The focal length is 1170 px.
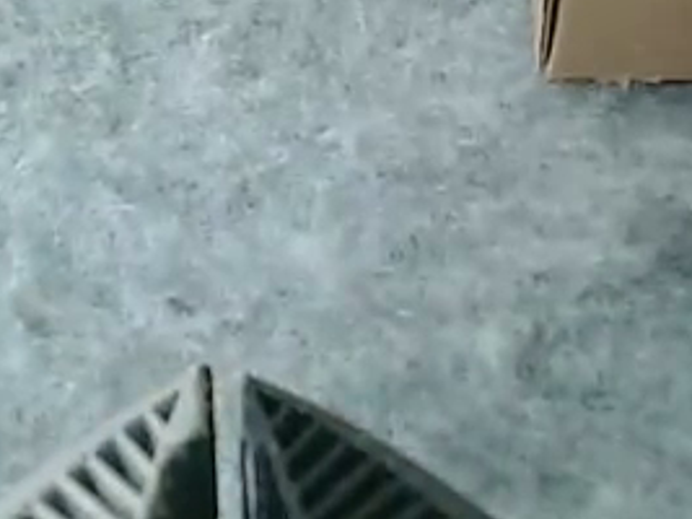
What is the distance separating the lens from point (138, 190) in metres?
0.195

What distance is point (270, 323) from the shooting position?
183 mm

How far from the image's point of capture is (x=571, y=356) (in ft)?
0.580

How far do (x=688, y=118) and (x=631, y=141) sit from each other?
0.010 m

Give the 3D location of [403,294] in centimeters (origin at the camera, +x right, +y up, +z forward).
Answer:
(0.9, -0.5, 18.3)

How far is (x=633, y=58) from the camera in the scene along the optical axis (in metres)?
0.186

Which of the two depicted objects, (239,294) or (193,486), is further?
(239,294)

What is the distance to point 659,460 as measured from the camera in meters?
0.169

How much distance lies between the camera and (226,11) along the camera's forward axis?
0.208m

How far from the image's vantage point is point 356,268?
186 millimetres

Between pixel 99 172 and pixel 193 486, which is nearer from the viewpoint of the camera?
pixel 193 486

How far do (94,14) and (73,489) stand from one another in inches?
5.00

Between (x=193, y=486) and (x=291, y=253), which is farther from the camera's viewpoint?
(x=291, y=253)

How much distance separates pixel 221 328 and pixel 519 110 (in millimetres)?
61

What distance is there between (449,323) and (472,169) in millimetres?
27

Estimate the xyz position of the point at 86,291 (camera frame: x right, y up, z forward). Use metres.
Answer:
(-0.042, -0.005, 0.188)

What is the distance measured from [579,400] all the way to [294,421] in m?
0.068

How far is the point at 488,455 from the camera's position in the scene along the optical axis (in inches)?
6.77

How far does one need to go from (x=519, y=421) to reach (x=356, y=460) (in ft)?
0.220

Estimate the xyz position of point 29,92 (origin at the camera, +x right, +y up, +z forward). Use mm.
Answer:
(-56, 29, 205)

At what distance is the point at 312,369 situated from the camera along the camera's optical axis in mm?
180
